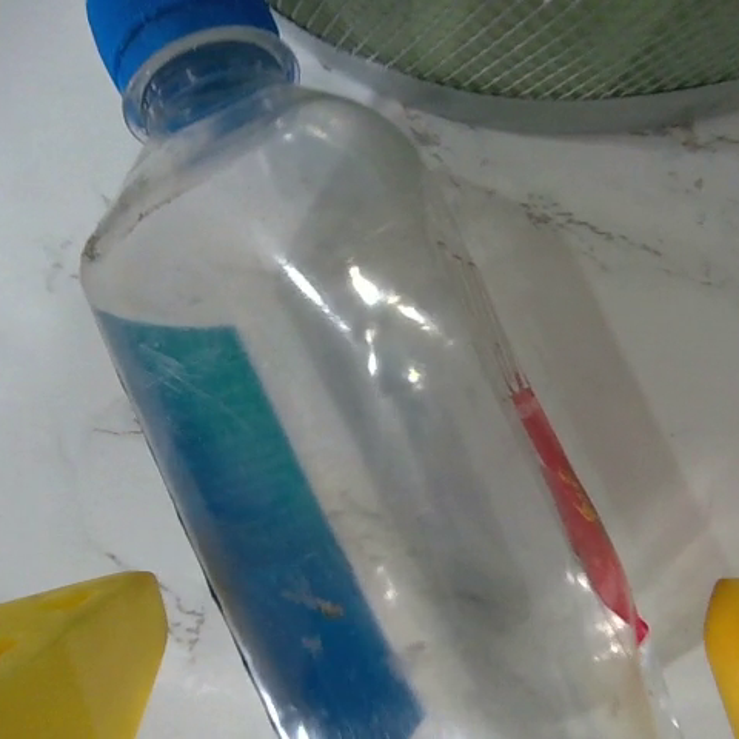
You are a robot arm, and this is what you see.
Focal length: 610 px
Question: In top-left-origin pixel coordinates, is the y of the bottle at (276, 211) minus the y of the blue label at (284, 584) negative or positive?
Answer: negative

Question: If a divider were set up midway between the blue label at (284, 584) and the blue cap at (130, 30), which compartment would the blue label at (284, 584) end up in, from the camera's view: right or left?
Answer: right

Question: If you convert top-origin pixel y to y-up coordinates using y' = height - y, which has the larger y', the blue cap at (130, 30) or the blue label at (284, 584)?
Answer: the blue cap

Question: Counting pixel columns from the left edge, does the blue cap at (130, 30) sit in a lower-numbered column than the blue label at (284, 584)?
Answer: yes

